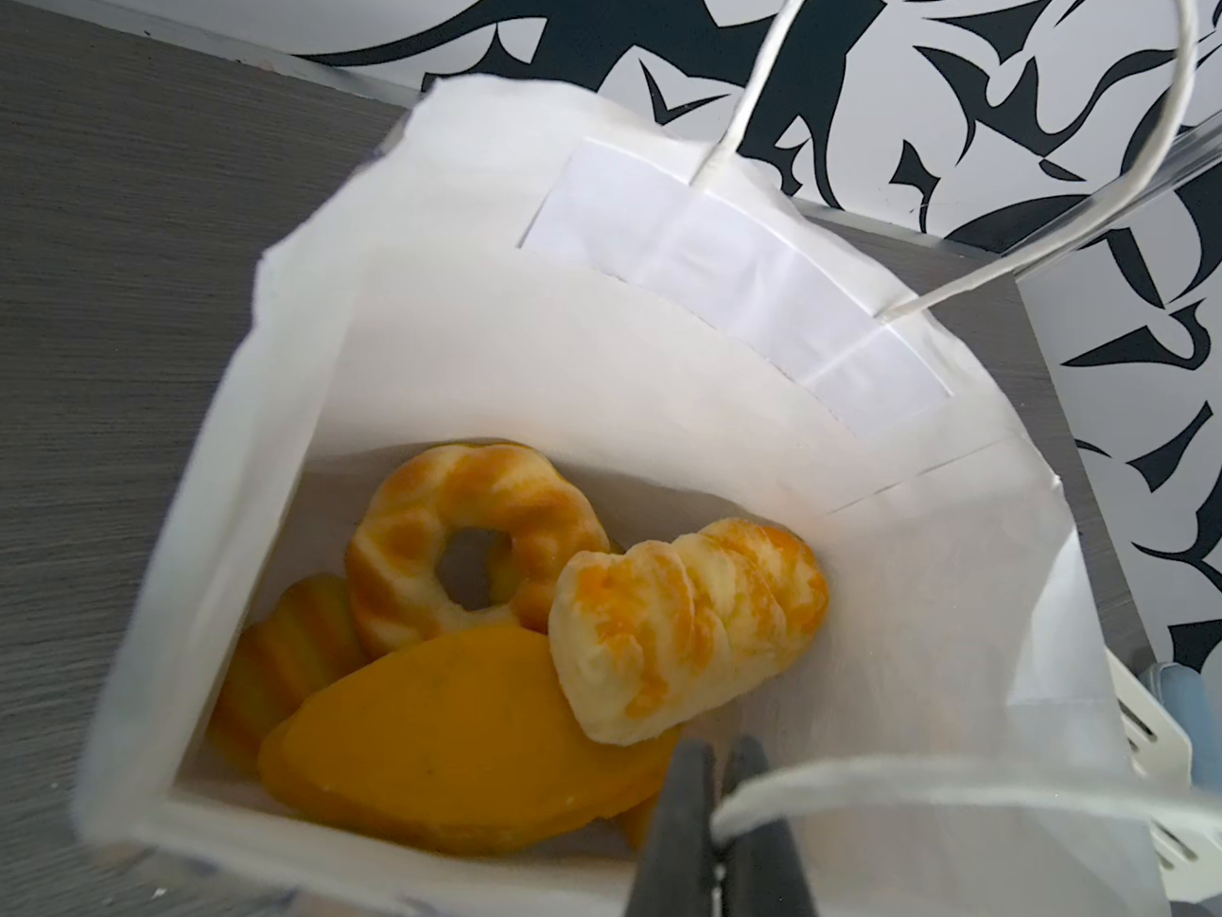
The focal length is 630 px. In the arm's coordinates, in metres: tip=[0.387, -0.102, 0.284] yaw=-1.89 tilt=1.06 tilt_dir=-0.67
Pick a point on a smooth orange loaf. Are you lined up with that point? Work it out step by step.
Smooth orange loaf: at (448, 737)
Going straight down, the gripper lands at: (464, 786)
Error right in the image ~ -0.006 m
Error up in the image ~ 0.013 m
Image right, in the arm's axes = (cos(yaw), sin(yaw)) = (cos(-1.89), sin(-1.89)) = (-0.314, -0.949)
Image up, in the arm's axes = (-sin(yaw), cos(yaw)) = (0.949, -0.314)
Move = error right * image right + error up * image up = -0.006 * (-0.314, -0.949) + 0.013 * (0.949, -0.314) = (0.014, 0.002) m
Goal = tip + move = (0.387, -0.102) + (0.014, 0.002) = (0.401, -0.100) m
Length of the move = sqrt(0.014**2 + 0.002**2) = 0.014 m
Lined up (within 0.02 m)? 0.014 < 0.02, so yes
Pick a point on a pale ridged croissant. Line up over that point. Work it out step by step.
Pale ridged croissant: at (685, 636)
Going straight down, the gripper lands at: (464, 786)
Error right in the image ~ 0.055 m
Error up in the image ~ 0.041 m
Image right, in the arm's axes = (cos(yaw), sin(yaw)) = (cos(-1.89), sin(-1.89)) = (-0.314, -0.949)
Image up, in the arm's axes = (-sin(yaw), cos(yaw)) = (0.949, -0.314)
Move = error right * image right + error up * image up = 0.055 * (-0.314, -0.949) + 0.041 * (0.949, -0.314) = (0.022, -0.065) m
Goal = tip + move = (0.387, -0.102) + (0.022, -0.065) = (0.409, -0.167) m
Length of the move = sqrt(0.022**2 + (-0.065)**2) = 0.069 m
Already lined up (within 0.02 m)? 0.069 >= 0.02, so no
